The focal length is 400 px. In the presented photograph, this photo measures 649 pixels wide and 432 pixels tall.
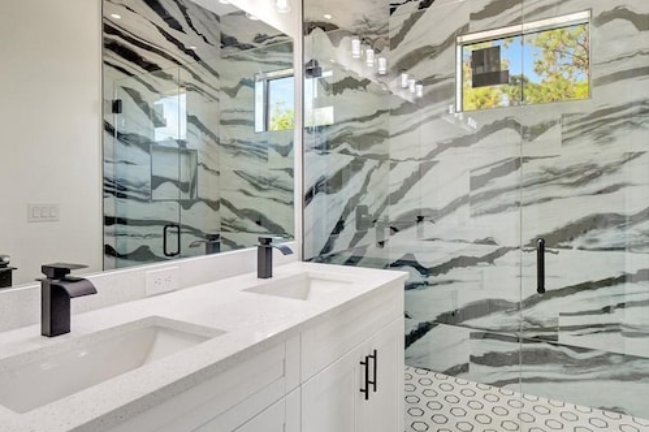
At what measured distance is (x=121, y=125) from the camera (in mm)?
1367

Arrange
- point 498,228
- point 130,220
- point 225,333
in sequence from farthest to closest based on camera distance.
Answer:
point 498,228, point 130,220, point 225,333

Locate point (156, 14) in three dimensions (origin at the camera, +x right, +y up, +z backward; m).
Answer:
(-0.60, 0.73, -1.48)

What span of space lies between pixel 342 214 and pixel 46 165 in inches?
63.7

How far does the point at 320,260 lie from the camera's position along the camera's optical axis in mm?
2319

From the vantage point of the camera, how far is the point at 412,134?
281 centimetres

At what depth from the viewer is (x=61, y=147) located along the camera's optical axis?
121 centimetres

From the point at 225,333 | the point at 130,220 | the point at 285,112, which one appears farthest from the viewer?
the point at 285,112

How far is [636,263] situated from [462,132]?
1.31m

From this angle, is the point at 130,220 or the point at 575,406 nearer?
the point at 130,220

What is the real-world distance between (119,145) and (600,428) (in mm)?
2706

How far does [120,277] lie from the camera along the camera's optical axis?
1.37 metres

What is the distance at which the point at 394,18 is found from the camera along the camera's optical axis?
292 centimetres

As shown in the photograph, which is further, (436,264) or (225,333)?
(436,264)

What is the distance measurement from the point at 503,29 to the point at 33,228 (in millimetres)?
2597

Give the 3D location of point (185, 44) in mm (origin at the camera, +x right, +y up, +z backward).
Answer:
(-540, 675, -1602)

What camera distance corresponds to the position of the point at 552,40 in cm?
229

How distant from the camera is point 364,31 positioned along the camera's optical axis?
2736mm

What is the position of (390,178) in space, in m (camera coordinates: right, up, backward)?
(0.50, 0.28, -2.89)

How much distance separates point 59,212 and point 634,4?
2967 millimetres

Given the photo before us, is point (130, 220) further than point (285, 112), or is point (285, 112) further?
point (285, 112)

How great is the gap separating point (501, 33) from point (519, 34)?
0.37 ft

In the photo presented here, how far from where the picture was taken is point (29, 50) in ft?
3.71
